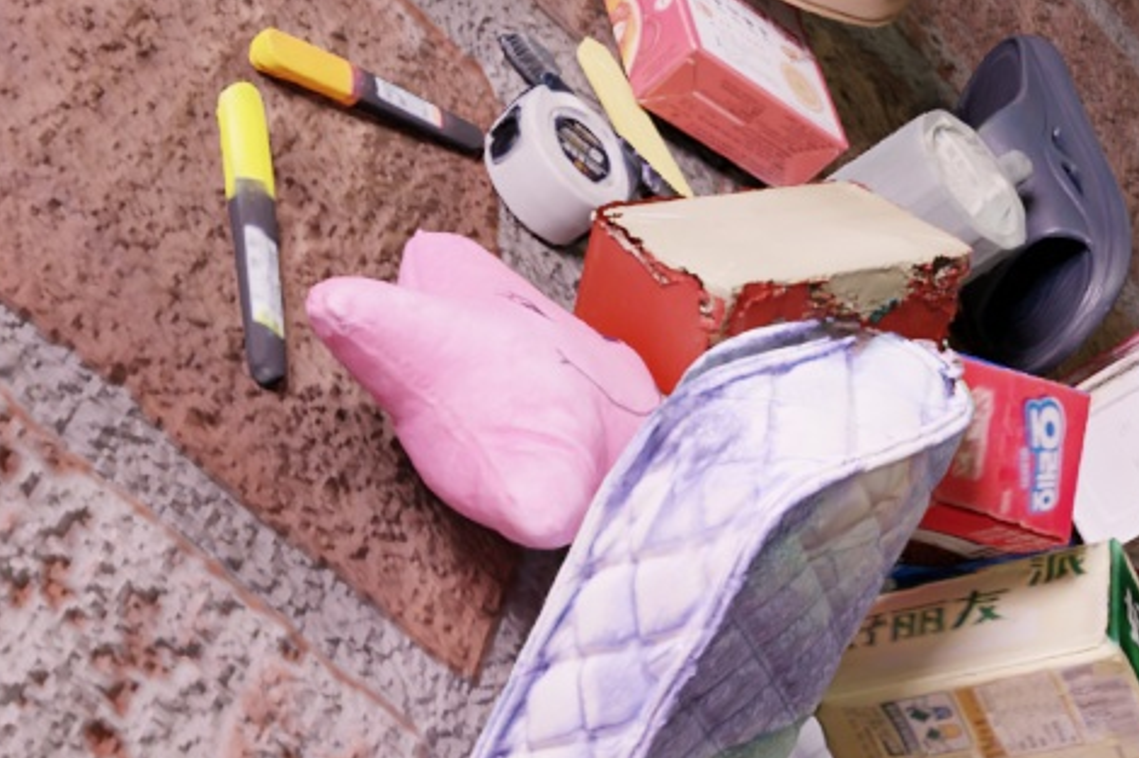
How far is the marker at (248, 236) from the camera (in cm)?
79.7
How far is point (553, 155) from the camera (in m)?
0.936
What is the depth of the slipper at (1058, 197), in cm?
122.1
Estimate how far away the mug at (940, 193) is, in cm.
109.4
